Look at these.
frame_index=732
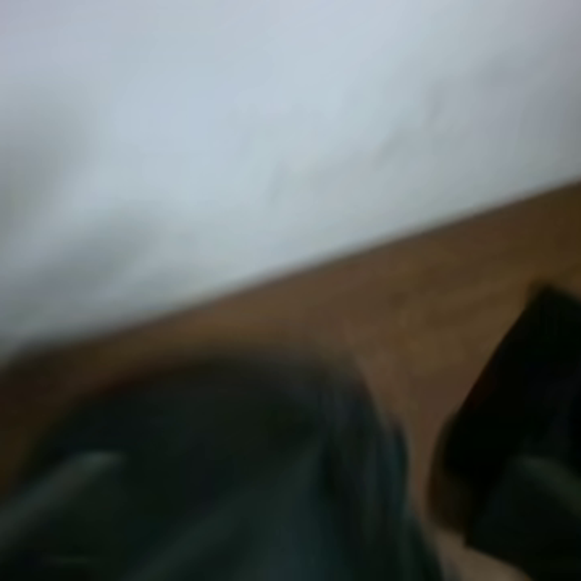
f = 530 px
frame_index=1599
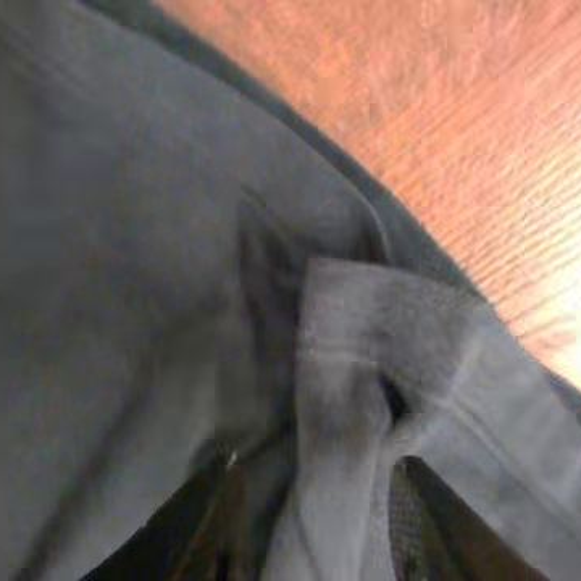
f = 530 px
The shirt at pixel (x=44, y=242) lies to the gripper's left.
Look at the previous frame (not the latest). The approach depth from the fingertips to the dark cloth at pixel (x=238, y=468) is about 25.9 centimeters.
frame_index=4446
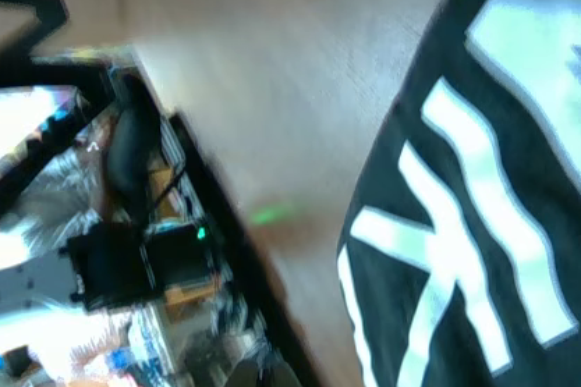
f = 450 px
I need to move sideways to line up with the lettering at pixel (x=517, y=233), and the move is 7.6 centimeters to the right.
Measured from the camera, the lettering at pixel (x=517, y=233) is 13.5 centimeters away.
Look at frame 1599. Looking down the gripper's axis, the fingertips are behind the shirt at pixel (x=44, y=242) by 9.0 centimeters.
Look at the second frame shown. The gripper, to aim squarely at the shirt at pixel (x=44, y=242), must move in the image up.
